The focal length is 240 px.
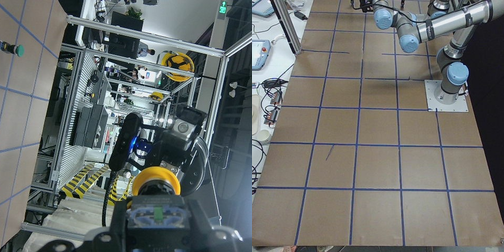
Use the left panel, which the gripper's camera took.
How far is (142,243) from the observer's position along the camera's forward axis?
0.12m

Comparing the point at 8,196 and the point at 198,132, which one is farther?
the point at 8,196

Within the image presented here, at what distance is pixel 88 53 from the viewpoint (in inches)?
76.94

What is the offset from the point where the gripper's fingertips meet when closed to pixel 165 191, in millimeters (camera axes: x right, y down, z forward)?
(9, -11, 15)

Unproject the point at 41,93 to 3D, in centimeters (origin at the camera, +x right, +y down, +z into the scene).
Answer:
(-42.8, -16.6, 125.2)

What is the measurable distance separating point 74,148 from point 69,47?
0.91 m

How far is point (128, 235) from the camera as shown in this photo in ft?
0.39

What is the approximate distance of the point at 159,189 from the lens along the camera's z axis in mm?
175

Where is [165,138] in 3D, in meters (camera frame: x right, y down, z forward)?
(0.037, 0.012, 0.227)

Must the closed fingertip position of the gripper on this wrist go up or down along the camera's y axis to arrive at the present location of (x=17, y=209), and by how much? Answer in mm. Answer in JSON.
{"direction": "down", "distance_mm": 368}

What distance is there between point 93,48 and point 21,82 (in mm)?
1254

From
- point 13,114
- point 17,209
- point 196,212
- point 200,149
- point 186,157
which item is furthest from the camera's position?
point 17,209

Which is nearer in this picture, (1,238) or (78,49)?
(1,238)

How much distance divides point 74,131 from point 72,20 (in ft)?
3.37

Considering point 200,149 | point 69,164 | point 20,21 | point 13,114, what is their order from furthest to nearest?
point 69,164 > point 13,114 > point 20,21 > point 200,149

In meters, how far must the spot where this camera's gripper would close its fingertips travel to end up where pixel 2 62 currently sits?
0.86

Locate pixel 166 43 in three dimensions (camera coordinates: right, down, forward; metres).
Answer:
(0.216, -0.444, 1.301)

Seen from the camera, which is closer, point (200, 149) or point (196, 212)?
point (196, 212)

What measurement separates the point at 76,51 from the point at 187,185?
5.949ft

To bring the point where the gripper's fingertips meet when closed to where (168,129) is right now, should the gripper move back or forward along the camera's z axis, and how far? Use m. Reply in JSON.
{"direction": "forward", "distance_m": 0.071}

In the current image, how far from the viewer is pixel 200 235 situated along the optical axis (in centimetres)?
10.9

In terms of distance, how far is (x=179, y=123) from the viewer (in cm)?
21.9

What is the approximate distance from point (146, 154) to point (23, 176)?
110.4 cm

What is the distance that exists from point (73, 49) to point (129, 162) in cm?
174.7

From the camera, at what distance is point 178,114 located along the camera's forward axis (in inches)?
9.03

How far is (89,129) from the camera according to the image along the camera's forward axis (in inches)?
86.49

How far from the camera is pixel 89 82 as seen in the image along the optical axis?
2.26 metres
